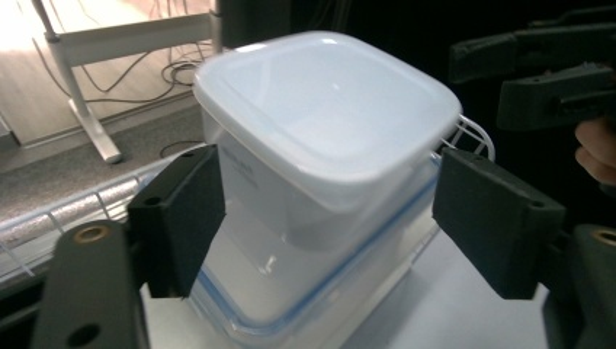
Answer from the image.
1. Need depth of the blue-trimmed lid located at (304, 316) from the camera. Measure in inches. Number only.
6.0
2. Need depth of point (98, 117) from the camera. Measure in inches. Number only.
59.5
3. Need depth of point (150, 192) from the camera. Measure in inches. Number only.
2.9
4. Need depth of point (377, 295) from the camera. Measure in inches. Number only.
16.8
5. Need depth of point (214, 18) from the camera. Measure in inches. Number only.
64.4
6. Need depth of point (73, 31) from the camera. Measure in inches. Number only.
49.8
